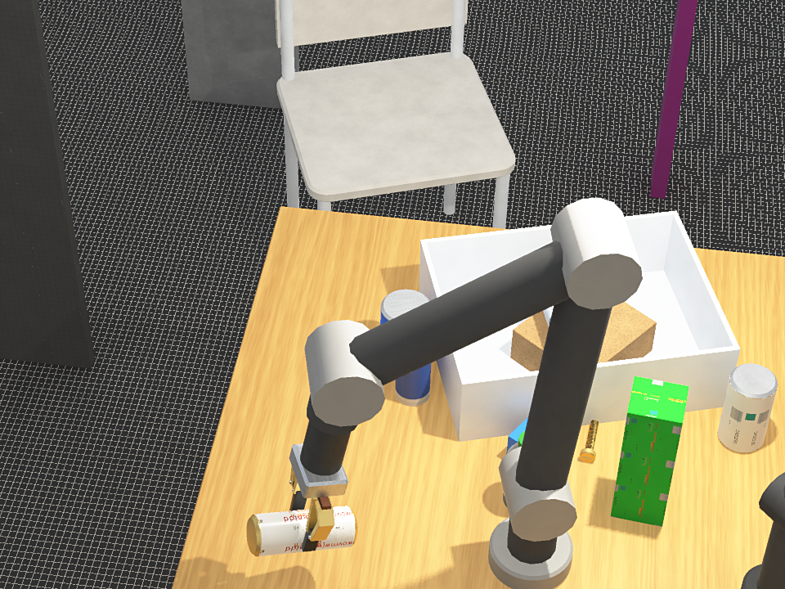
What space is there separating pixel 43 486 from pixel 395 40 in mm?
1722

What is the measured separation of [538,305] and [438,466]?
1.806 ft

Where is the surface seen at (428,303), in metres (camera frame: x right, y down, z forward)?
(0.041, 0.010, 1.921)

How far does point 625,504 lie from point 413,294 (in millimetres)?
441

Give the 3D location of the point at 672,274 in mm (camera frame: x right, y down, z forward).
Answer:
(435, -31, 2612)

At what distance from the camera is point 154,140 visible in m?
4.240

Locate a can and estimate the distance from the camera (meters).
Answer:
[293,532], 2.107 meters

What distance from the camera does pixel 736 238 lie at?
4.000 metres

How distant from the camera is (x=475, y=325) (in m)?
1.886

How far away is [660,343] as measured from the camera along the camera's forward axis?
253.8 centimetres

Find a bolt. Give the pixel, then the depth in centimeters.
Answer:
[589, 449], 235.8 centimeters

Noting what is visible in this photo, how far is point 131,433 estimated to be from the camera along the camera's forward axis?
3.534 metres

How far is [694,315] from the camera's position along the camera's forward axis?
99.52 inches

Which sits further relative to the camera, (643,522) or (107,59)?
(107,59)

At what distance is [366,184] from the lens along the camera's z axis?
3415 millimetres

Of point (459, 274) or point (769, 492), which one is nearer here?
point (769, 492)

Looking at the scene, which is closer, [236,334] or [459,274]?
[459,274]

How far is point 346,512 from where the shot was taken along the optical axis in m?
2.143

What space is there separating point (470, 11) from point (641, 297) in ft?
7.241
